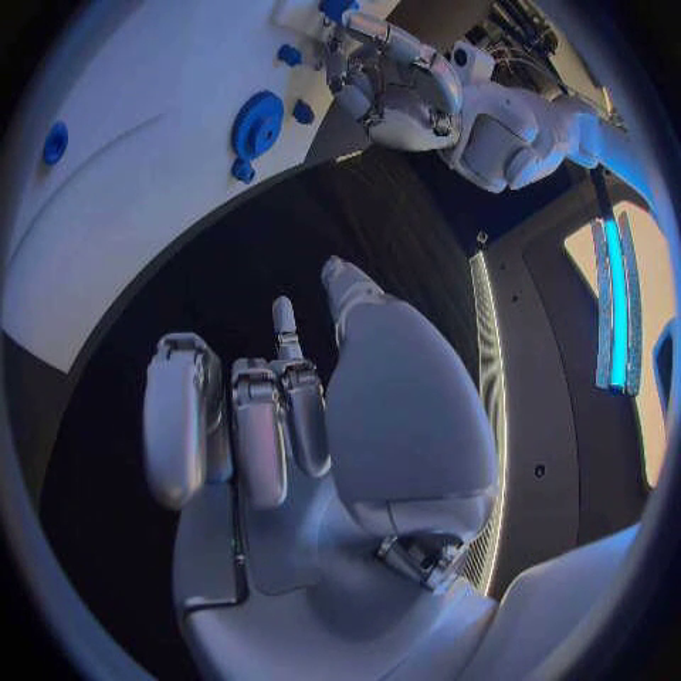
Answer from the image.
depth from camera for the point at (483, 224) Close to 183.6 cm.
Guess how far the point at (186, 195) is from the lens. Its depth is about 12.5 cm.
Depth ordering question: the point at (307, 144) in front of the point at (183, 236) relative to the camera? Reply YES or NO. NO.
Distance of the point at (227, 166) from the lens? Roughly 14.8 cm from the viewpoint.
